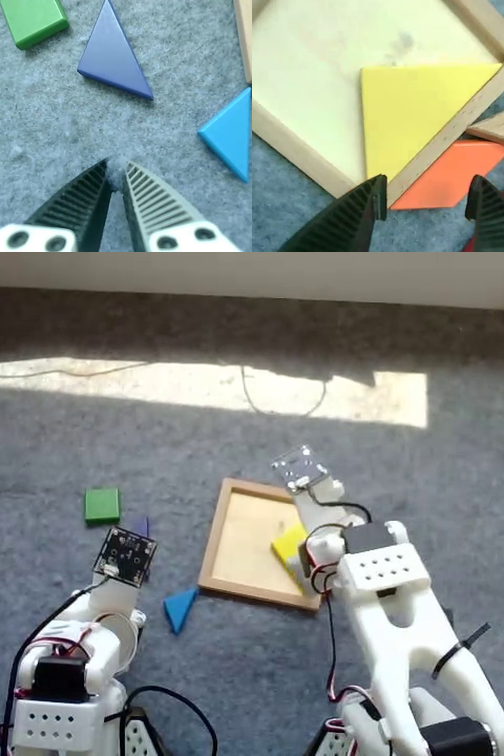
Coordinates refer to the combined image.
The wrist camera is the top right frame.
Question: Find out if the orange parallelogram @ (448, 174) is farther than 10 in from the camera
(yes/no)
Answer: no

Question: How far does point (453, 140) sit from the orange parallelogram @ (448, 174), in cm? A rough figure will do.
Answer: My estimate is 2 cm.

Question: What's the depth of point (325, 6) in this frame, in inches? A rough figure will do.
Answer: The depth is 5 in.

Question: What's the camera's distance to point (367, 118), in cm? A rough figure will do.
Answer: 14 cm, roughly.

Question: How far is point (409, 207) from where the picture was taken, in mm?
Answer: Depth: 144 mm.

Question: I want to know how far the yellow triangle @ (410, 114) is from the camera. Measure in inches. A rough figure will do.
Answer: Approximately 5 in.

